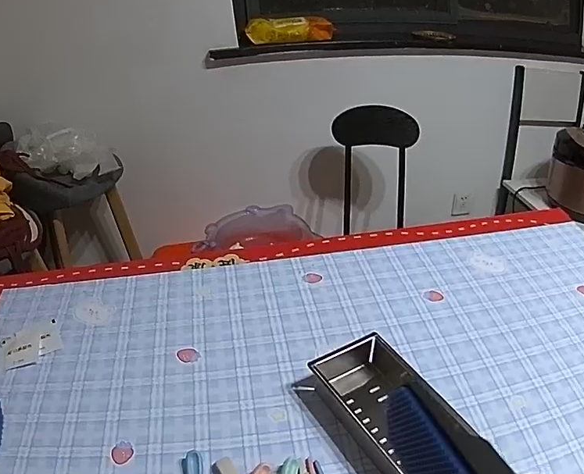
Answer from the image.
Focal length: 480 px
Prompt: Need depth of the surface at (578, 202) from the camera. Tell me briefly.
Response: It's 1405 mm away.

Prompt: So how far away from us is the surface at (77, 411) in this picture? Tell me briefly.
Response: Close to 498 mm.

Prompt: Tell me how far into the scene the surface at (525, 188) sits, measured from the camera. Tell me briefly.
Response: Roughly 1648 mm from the viewpoint.

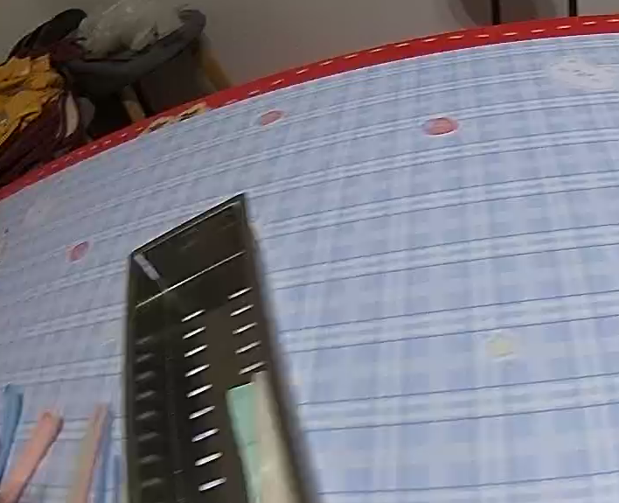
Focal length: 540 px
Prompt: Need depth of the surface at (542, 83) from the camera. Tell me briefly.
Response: It's 408 mm away.

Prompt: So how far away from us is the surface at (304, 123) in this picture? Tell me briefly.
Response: Close to 487 mm.

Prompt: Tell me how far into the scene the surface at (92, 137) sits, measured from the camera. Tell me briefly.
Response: Roughly 1078 mm from the viewpoint.

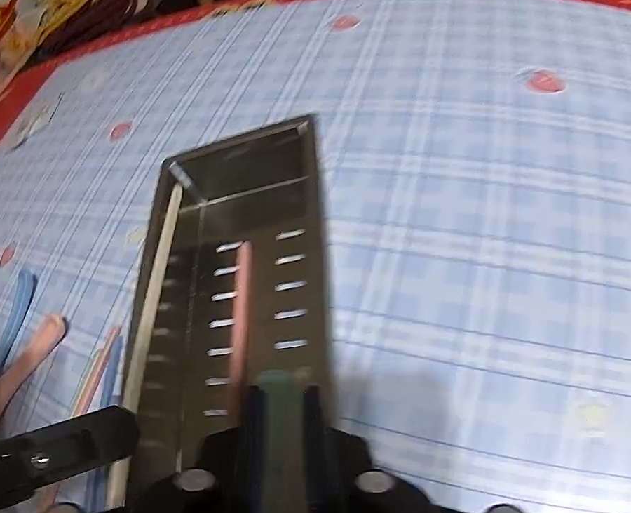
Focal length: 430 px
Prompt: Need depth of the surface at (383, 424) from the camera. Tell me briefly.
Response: It's 172 mm away.

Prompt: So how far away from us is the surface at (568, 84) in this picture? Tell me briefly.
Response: Close to 237 mm.

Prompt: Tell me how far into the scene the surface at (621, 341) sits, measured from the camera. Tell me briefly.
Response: Roughly 155 mm from the viewpoint.

